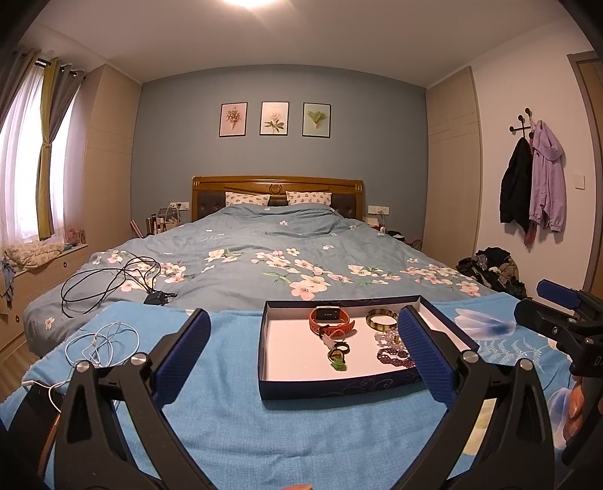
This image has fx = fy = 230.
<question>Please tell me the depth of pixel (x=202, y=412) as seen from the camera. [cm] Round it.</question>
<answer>17 centimeters</answer>
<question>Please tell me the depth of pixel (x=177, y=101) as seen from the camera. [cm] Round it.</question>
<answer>204 centimeters</answer>
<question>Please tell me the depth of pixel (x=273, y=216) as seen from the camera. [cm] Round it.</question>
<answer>195 centimeters</answer>
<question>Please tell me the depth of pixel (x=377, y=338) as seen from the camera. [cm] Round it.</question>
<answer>32 centimeters</answer>
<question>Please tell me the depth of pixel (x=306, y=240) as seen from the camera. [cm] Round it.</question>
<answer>138 centimeters</answer>
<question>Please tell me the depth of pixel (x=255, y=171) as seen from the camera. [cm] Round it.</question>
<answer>230 centimeters</answer>
